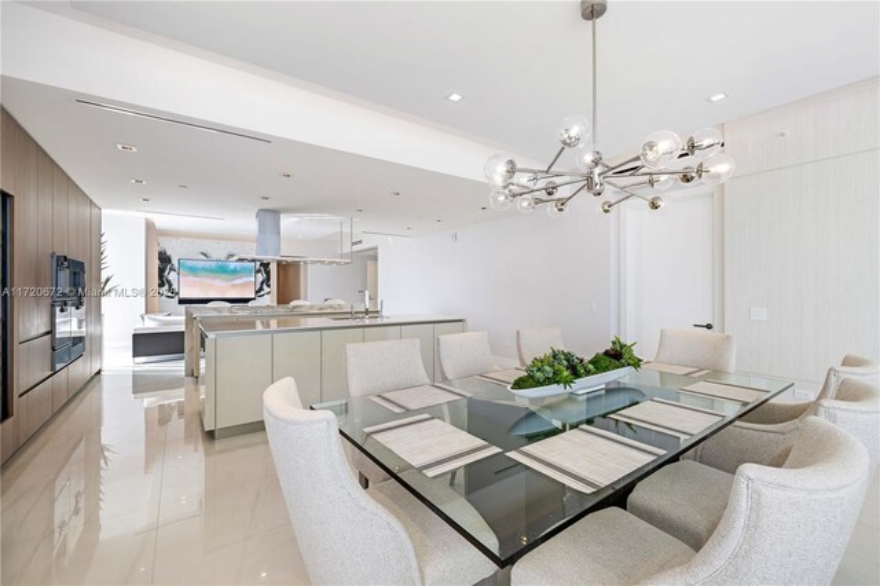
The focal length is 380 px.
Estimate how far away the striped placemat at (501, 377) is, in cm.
238.5
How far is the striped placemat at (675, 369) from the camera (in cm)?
264.5
